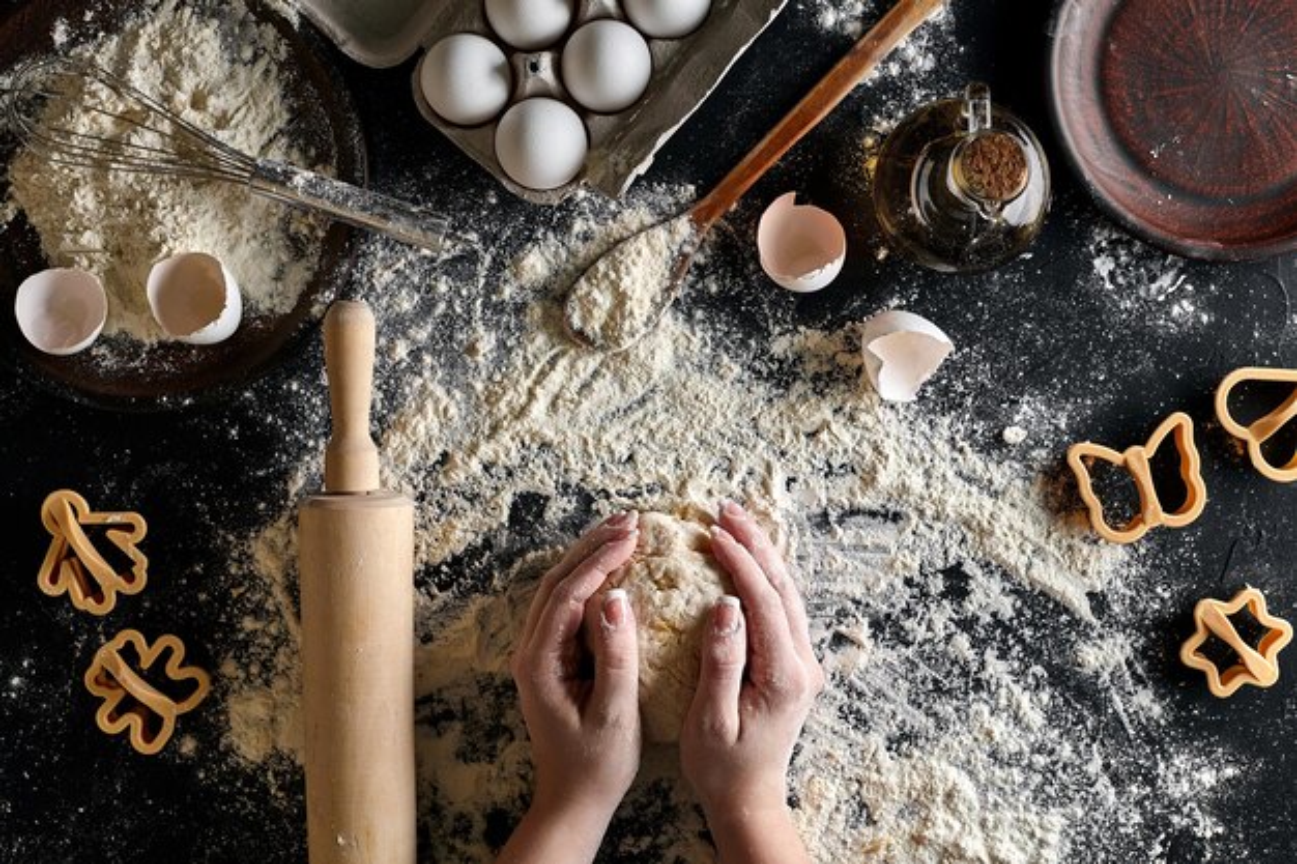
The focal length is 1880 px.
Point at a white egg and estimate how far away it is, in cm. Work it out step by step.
Location: (541, 144)
Edge pixels: (500, 123), (583, 164)
Span in the image = sqrt((583 - 500)**2 + (164 - 123)**2) = 93 px
Physical span ~ 4.3 cm
Depth = focal length * physical span / span in the image = 1880 * 4.3 / 93 = 86.9 cm
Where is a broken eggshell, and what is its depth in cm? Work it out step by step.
Location: (800, 245)
Edge pixels: (769, 206), (829, 280)
Span in the image = sqrt((829 - 769)**2 + (280 - 206)**2) = 95 px
Physical span ~ 4.7 cm
Depth = focal length * physical span / span in the image = 1880 * 4.7 / 95 = 93.0 cm
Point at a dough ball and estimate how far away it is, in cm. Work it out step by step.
Location: (670, 612)
Edge pixels: (664, 742), (682, 510)
Span in the image = sqrt((682 - 664)**2 + (742 - 510)**2) = 233 px
Physical span ~ 10.8 cm
Depth = focal length * physical span / span in the image = 1880 * 10.8 / 233 = 87.1 cm
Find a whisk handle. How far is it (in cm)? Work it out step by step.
Location: (353, 206)
Edge pixels: (253, 173), (471, 241)
Span in the image = sqrt((471 - 253)**2 + (241 - 173)**2) = 228 px
Physical span ~ 10.8 cm
Depth = focal length * physical span / span in the image = 1880 * 10.8 / 228 = 89.1 cm
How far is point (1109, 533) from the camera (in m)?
0.921
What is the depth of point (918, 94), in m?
0.929
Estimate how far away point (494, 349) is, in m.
0.931
